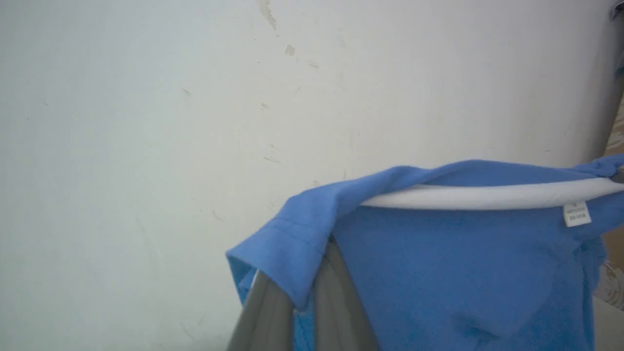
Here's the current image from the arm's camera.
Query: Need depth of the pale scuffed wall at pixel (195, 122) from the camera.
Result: I'd estimate 402 mm.
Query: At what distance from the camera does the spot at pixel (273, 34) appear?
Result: I'd say 397 mm.
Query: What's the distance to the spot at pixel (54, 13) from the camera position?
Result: Around 329 mm.
